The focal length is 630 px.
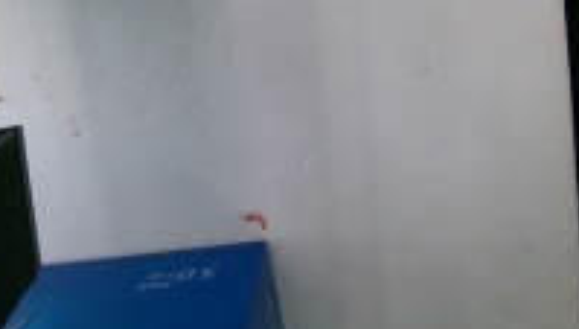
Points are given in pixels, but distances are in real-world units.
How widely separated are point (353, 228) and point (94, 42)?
0.474ft

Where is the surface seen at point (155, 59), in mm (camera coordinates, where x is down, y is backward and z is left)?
(-47, -277, 59)

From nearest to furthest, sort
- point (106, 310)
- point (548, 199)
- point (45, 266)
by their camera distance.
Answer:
point (106, 310) → point (548, 199) → point (45, 266)

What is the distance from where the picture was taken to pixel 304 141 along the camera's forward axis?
0.285 meters

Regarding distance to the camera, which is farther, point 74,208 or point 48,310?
point 74,208

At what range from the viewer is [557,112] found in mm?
275

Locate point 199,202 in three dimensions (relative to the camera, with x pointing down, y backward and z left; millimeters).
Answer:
(17, -296, 42)

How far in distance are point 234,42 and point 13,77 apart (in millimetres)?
103

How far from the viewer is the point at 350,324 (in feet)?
1.019

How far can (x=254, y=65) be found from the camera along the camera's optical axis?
0.904ft

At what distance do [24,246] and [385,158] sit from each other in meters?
0.207

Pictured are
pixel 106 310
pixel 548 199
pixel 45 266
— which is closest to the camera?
pixel 106 310

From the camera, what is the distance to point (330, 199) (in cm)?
29.2

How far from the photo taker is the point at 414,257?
0.979 ft

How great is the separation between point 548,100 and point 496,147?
1.16 inches

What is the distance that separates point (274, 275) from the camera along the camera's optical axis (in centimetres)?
30.5

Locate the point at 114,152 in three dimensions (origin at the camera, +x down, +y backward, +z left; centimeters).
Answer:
(-0.6, -29.1, 8.1)

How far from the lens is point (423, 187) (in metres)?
0.288

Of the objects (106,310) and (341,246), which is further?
(341,246)

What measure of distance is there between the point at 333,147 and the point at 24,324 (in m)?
0.150

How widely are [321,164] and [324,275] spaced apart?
55 mm

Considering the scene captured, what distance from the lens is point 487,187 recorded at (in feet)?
0.939
